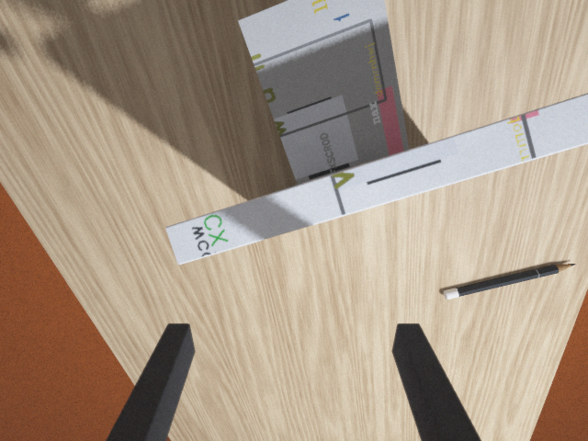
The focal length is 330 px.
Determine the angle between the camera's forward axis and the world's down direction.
30 degrees
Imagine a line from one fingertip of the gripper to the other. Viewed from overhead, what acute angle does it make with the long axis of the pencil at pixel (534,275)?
18 degrees
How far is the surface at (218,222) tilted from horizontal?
25 degrees
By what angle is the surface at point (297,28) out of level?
0 degrees
